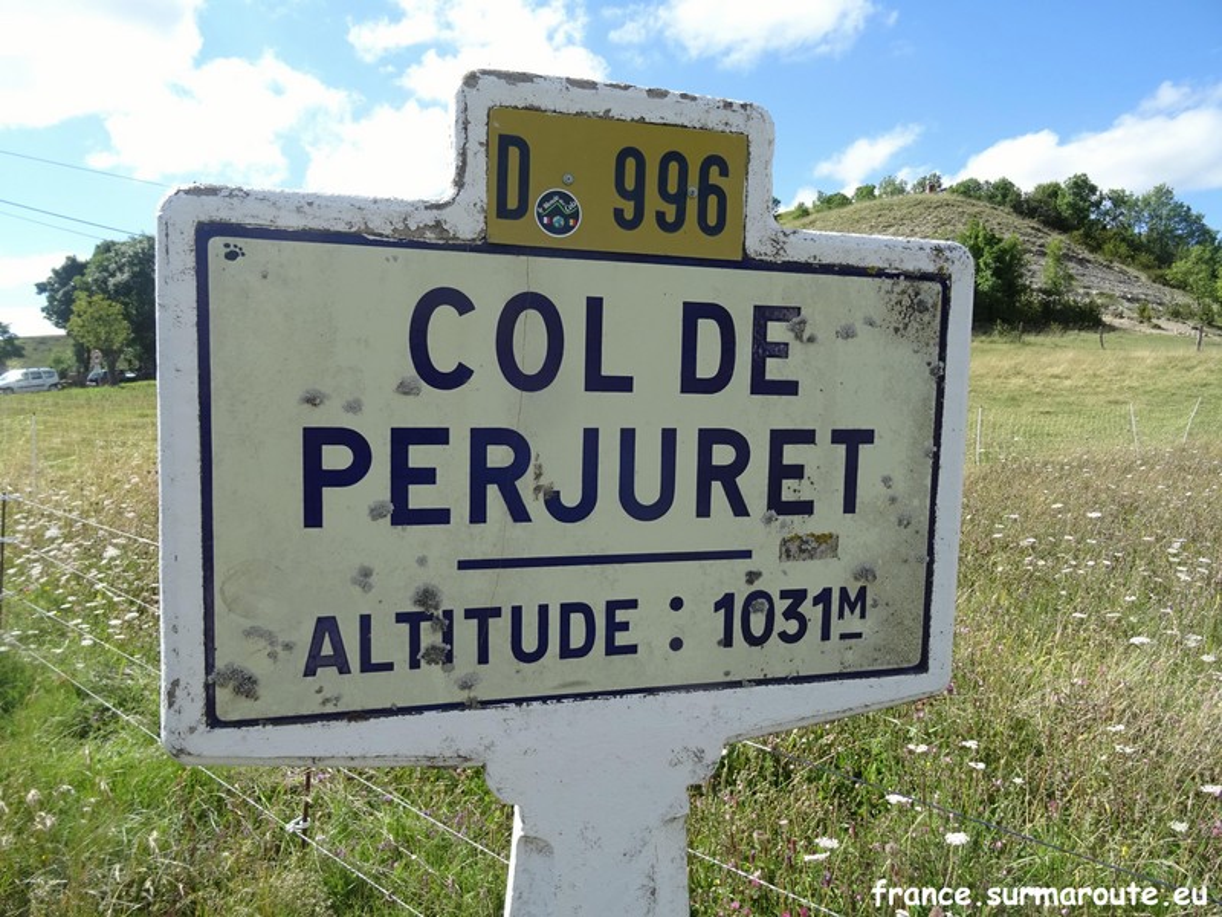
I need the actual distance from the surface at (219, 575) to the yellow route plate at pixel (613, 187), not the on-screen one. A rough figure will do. 65 centimeters.
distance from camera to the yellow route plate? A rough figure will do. 128 centimeters.
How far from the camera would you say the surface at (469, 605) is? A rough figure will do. 126 centimeters.
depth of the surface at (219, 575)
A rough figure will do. 119 centimeters.
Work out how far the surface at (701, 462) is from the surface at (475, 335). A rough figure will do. 33 centimeters.
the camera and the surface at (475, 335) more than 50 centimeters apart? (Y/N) Y.
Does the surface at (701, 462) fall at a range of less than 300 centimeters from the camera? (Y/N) Y.
